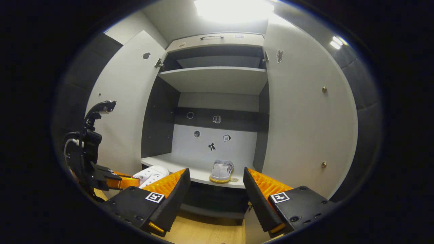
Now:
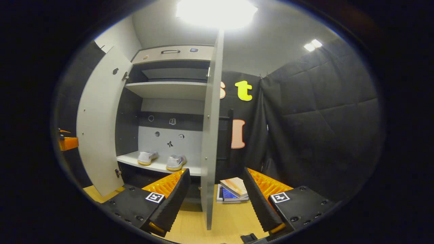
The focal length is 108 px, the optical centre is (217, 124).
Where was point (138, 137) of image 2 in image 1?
[173, 137]
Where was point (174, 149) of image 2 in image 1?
[217, 153]
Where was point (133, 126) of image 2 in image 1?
[167, 124]
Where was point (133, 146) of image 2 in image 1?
[165, 147]
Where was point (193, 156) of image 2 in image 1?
[242, 162]
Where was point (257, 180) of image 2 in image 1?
on the gripper
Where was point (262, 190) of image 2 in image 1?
on the gripper
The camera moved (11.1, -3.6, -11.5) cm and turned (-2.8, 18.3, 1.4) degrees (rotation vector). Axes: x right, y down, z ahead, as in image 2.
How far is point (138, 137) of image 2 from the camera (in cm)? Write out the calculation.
Same point in image 1: (173, 137)
Lens distortion: too large to triangulate
Depth ≈ 61.6 cm
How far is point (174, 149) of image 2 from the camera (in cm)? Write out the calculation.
Same point in image 1: (217, 153)
Lens distortion: too large to triangulate
Depth ≈ 66.3 cm
